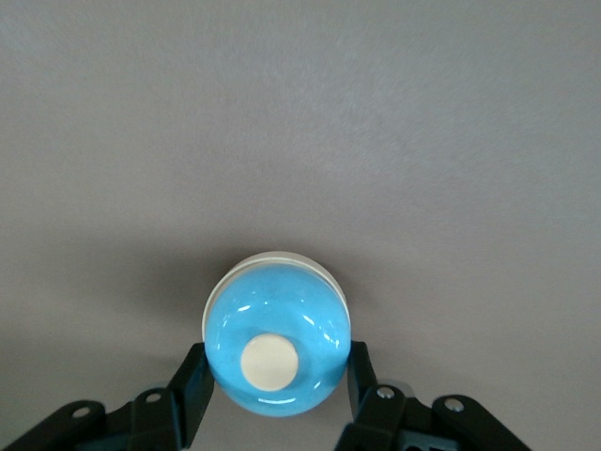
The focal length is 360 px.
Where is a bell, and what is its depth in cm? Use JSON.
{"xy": [277, 345], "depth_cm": 12.5}
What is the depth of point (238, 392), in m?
0.13
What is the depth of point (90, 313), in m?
0.17
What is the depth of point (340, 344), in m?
0.14
